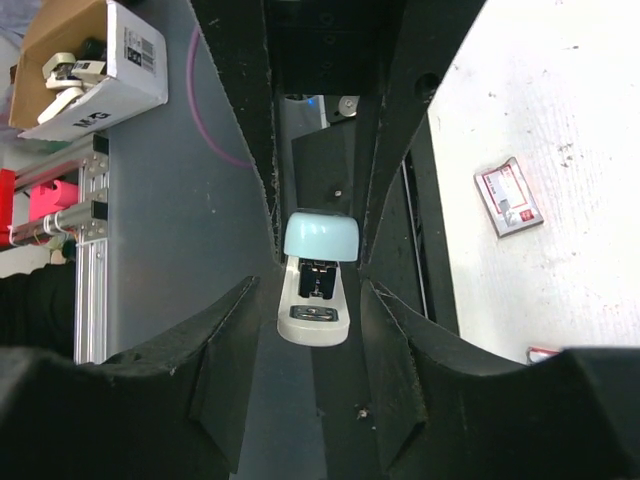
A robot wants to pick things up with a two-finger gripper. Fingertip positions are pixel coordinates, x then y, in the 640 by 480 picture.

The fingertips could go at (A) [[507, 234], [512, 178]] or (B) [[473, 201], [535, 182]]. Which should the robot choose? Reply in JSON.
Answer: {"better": "B", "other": "too_narrow"}

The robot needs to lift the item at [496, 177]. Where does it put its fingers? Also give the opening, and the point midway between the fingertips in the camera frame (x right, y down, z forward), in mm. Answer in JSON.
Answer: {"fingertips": [[474, 211], [541, 185]], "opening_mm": 62, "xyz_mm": [180, -38, 374]}

